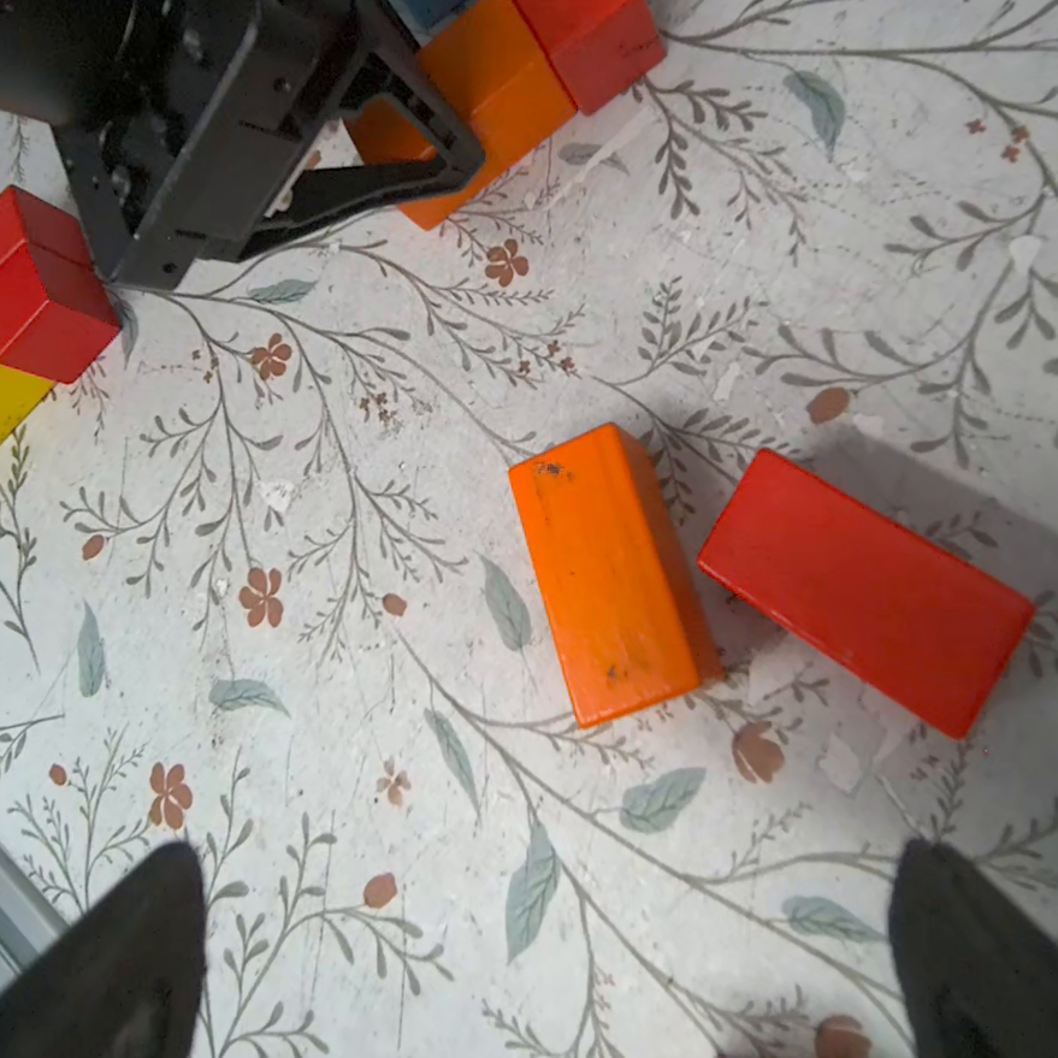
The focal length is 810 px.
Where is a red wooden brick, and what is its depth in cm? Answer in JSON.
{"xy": [904, 613], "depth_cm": 16.0}
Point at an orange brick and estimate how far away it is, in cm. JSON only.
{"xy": [600, 532], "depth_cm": 18.6}
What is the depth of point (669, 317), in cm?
22.3
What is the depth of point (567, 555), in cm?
18.8
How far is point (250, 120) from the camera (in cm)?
16.1
